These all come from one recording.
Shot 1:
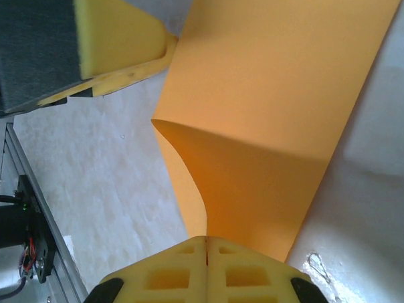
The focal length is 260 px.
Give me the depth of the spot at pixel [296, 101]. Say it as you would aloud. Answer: twelve centimetres
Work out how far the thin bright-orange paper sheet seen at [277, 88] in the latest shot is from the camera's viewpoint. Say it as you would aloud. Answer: twelve centimetres
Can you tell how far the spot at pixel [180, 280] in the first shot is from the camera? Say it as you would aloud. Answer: seven centimetres
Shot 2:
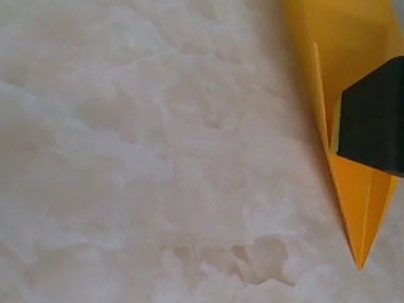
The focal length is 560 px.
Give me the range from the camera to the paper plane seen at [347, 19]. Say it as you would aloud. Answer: thirty-eight centimetres
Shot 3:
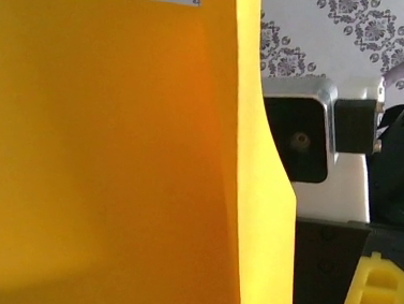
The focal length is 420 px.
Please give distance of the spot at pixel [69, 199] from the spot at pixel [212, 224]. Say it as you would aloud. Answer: five centimetres
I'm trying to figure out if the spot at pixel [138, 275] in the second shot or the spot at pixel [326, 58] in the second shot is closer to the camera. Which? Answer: the spot at pixel [138, 275] in the second shot
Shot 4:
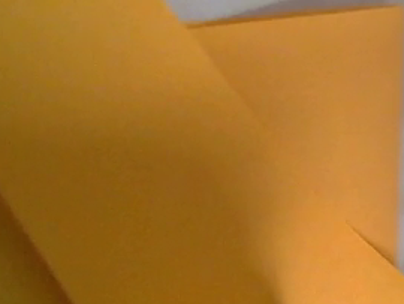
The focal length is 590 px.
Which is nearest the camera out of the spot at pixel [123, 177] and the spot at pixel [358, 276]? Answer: the spot at pixel [123, 177]
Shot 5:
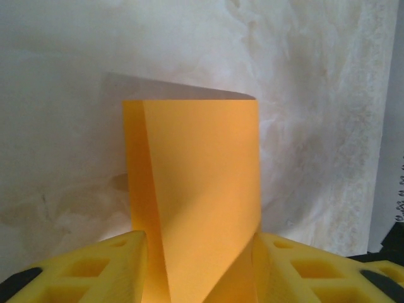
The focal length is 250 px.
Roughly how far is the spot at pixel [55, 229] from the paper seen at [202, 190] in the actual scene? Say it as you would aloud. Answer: six centimetres
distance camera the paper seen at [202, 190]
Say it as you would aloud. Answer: eleven centimetres
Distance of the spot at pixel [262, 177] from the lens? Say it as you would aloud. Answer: eighteen centimetres
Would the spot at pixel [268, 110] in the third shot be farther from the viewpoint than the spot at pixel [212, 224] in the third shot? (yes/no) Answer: yes
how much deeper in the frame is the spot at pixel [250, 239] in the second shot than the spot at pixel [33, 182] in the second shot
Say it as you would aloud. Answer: six centimetres
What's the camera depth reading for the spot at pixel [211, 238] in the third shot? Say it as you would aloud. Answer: thirteen centimetres
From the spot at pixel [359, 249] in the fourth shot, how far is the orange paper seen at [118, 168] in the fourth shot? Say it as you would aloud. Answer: five centimetres
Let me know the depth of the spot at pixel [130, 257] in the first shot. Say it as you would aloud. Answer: twenty-two centimetres
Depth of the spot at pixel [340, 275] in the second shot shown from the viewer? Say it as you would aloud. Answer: thirty-three centimetres
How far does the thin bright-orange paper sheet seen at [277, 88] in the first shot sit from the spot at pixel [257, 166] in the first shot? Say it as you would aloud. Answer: four centimetres
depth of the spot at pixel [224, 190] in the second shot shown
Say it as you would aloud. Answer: thirty centimetres
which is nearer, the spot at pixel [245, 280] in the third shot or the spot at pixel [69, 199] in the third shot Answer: the spot at pixel [245, 280] in the third shot
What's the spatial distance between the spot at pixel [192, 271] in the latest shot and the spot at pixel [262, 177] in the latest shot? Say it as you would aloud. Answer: ten centimetres
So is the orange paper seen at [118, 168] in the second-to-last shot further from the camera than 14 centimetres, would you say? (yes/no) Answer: no
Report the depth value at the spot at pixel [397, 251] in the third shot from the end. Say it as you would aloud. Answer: sixteen centimetres
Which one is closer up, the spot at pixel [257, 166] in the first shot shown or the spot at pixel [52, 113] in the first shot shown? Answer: the spot at pixel [257, 166] in the first shot shown
